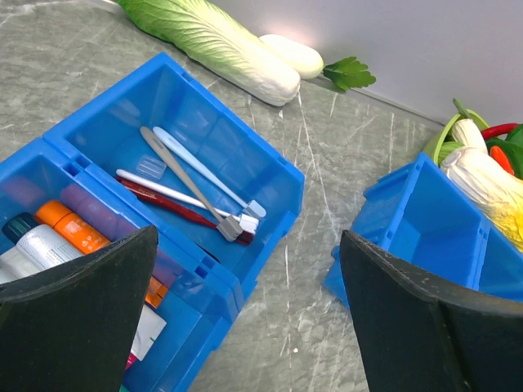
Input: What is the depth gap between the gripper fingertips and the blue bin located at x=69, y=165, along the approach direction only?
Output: 103 millimetres.
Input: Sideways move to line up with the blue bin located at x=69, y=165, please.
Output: Left: 152 millimetres.
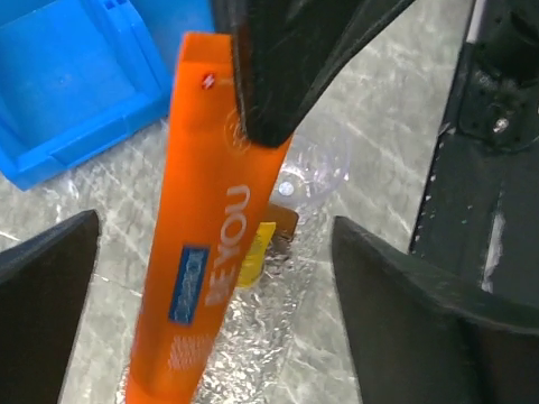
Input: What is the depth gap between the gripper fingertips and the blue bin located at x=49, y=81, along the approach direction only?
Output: 293 millimetres.
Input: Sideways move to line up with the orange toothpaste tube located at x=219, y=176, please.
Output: Right: 3 millimetres.
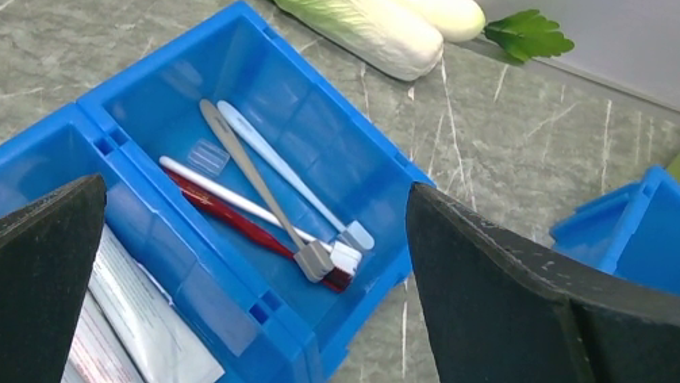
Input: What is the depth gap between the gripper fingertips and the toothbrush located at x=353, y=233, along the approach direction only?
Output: 133 millimetres.
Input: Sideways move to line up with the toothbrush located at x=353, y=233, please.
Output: Right: 69 millimetres.
